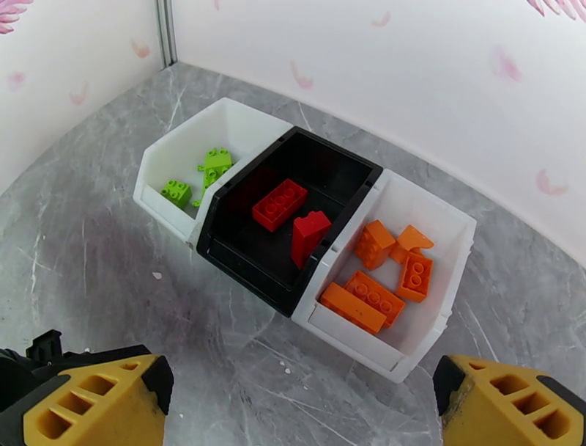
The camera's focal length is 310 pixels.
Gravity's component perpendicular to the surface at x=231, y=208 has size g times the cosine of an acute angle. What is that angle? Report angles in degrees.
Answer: 89
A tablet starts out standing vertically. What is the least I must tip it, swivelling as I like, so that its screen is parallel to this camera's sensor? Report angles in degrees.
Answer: 54
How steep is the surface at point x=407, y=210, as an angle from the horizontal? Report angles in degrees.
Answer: 86
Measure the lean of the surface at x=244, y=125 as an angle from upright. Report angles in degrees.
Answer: 3
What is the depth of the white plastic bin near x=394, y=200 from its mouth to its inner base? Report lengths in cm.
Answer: 7.6
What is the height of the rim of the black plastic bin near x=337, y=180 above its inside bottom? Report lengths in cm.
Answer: 7.6
